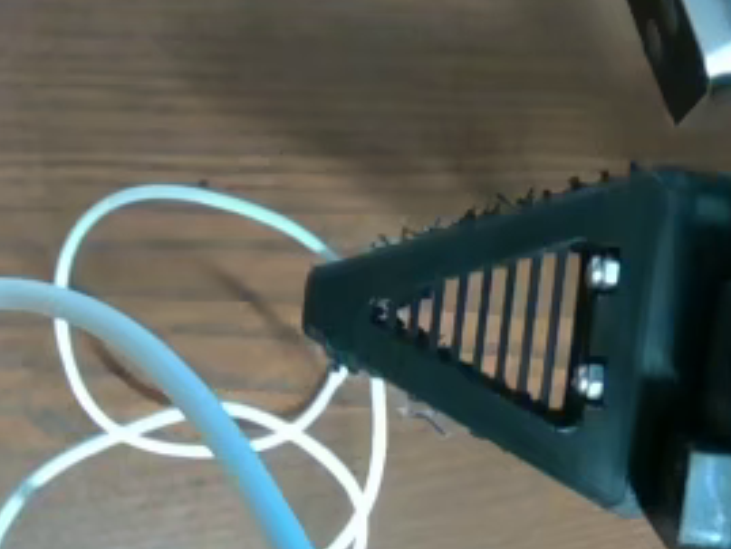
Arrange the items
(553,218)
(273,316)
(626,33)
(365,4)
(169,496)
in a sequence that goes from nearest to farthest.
(553,218) < (169,496) < (273,316) < (365,4) < (626,33)

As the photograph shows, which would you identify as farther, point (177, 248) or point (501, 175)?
point (501, 175)

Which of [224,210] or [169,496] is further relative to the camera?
[224,210]

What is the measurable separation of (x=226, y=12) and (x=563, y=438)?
0.214m

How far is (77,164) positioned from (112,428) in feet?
0.281

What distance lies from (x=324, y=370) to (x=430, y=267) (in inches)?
5.32

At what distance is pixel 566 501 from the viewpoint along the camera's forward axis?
12.75 inches

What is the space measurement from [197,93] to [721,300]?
209 mm

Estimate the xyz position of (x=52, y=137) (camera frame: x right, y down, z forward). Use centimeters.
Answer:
(-9.9, -4.3, 29.4)

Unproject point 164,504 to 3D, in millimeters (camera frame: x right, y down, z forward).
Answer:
(-64, 74, 283)

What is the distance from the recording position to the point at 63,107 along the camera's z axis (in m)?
0.297

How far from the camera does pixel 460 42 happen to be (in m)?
0.344

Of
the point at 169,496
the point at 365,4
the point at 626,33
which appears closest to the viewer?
the point at 169,496

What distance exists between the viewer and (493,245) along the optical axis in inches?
6.80

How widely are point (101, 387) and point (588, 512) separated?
7.16 inches

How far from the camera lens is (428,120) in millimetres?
334

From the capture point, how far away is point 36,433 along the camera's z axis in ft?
0.907

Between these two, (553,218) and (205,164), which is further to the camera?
(205,164)

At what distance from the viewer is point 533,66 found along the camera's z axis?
1.152 ft

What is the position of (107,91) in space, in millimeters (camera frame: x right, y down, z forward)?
(-84, -59, 302)

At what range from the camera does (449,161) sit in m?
0.333

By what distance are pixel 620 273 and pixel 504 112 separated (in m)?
0.192

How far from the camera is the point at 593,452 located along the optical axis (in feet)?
0.528
